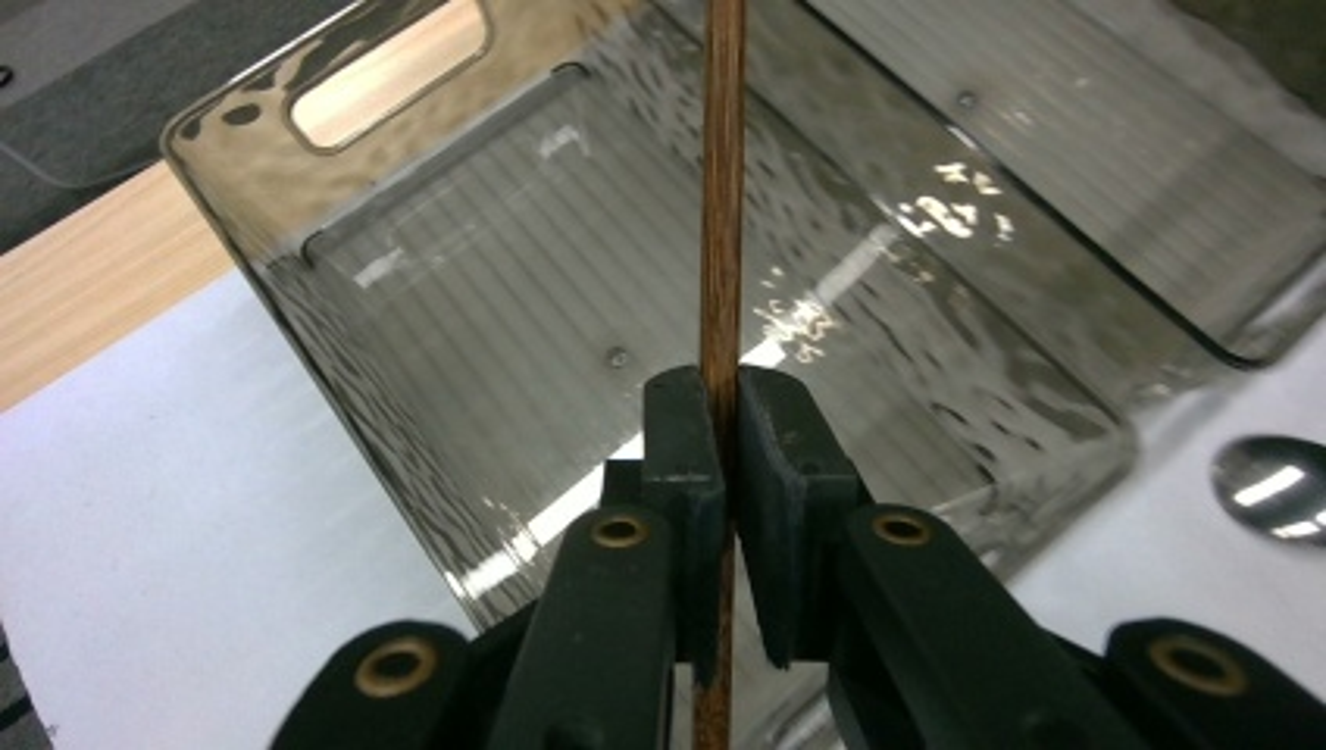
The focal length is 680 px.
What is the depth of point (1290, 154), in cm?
27.0
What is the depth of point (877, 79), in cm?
20.6
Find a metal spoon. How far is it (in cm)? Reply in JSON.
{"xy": [1268, 470], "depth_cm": 23.2}
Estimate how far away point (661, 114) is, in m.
0.278
